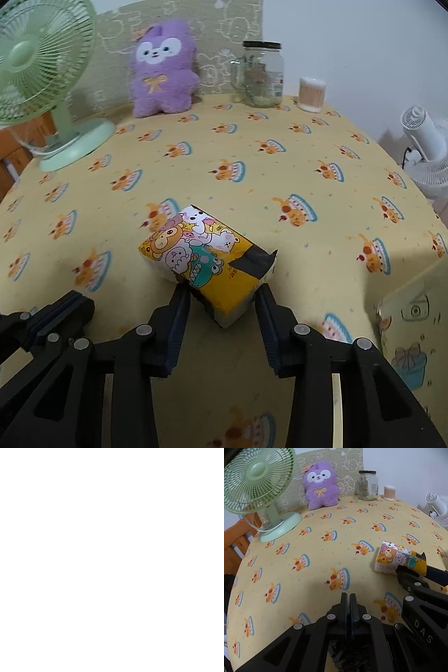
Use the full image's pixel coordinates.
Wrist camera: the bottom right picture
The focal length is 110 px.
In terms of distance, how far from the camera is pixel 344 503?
0.393 meters

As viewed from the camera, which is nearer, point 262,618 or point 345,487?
point 262,618

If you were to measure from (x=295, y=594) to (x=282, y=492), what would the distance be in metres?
0.264

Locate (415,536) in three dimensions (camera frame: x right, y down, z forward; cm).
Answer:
(18.7, -6.2, 19.7)

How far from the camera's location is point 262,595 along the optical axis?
154mm

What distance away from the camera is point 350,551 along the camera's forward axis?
19.0 cm

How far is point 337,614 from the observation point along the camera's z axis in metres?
0.081

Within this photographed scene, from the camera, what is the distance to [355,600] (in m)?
0.099

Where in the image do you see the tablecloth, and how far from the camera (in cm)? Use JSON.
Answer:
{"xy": [315, 544], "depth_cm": 22.1}

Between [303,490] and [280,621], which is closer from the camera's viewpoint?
[280,621]

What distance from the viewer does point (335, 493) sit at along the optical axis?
1.171 ft

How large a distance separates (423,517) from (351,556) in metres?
0.335

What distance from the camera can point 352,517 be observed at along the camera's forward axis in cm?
28.3

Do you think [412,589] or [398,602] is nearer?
[412,589]

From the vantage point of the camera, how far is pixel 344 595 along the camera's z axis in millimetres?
110

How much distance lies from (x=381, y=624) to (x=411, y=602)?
2.8cm

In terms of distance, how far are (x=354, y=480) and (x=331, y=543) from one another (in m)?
0.419

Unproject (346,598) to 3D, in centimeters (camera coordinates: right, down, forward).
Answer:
(1.0, 4.0, 10.5)
